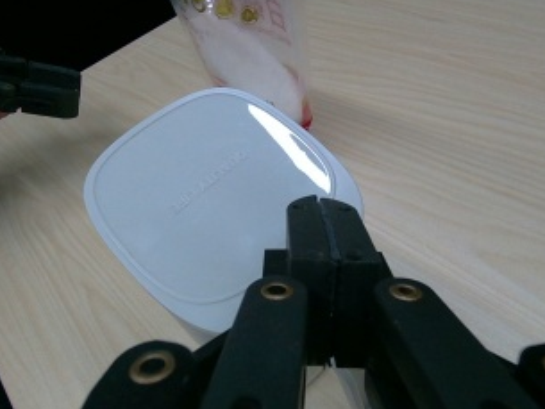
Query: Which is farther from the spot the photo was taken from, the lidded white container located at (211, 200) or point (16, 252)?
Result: point (16, 252)
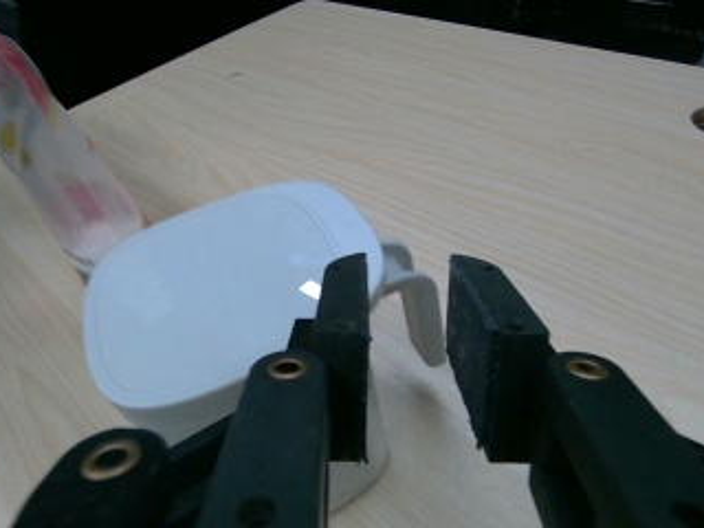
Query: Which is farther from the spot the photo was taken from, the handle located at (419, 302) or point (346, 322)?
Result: handle located at (419, 302)
